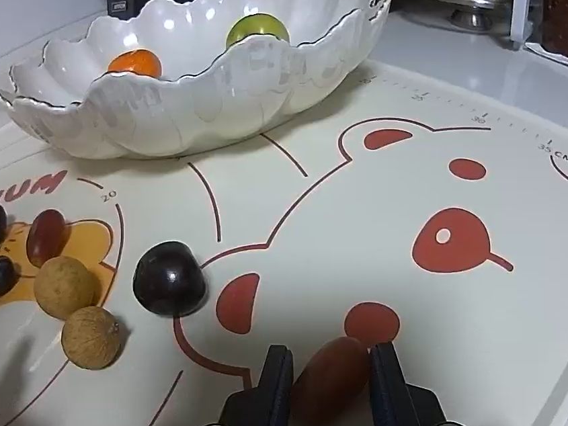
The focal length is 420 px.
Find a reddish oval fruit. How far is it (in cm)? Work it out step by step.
Position in the image: (330, 379)
Opposite edges: (304, 367), (357, 402)
Apparent size = √((357 − 304)² + (402 − 367)²) = 64 px
Real size ≈ 1.9 cm
Depth = focal length × real size ÷ apparent size = 420 × 1.9 ÷ 64 = 12.5 cm
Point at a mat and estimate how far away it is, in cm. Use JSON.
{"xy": [558, 255], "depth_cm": 16.3}
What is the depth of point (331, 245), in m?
0.174
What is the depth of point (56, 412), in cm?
11.9
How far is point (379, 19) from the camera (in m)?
0.227
